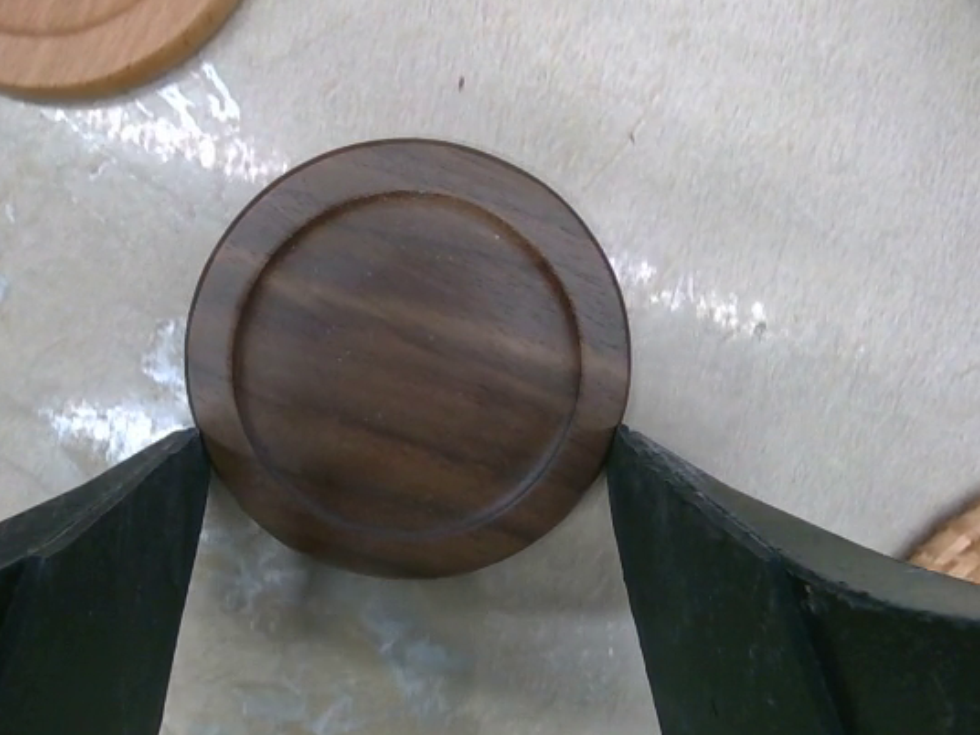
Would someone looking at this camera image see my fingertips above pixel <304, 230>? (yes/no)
No.

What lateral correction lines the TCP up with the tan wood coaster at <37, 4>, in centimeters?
Estimate: 7.3 cm left.

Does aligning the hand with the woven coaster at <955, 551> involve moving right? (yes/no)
Yes

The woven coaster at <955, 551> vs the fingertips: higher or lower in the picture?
In the picture, the woven coaster at <955, 551> appears lower than the fingertips.

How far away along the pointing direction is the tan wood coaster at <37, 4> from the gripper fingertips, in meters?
Approximately 0.062 m.

